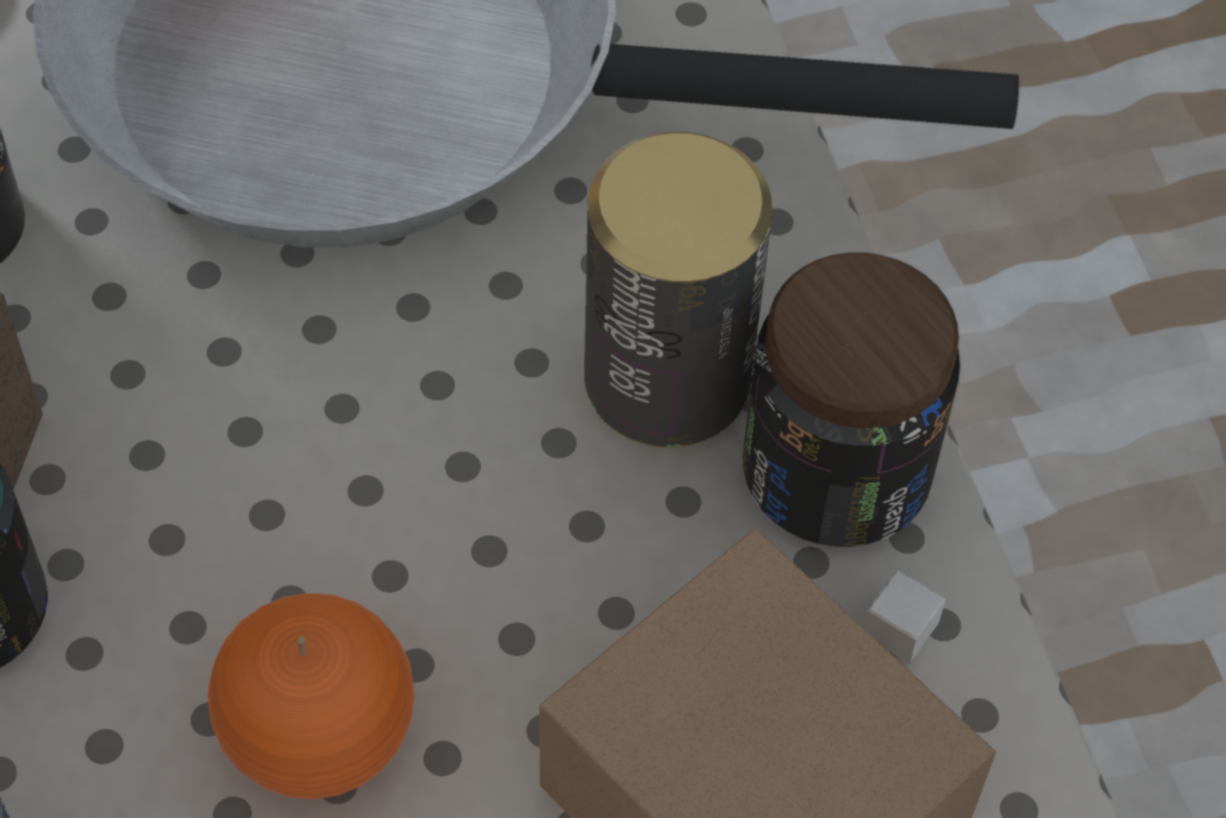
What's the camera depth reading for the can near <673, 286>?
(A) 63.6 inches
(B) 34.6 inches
B
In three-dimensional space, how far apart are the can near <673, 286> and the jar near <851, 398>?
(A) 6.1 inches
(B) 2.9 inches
B
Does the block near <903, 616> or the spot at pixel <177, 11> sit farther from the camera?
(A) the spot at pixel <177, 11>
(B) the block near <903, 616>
A
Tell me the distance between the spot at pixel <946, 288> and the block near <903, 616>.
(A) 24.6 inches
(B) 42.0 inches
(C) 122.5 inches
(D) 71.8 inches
B
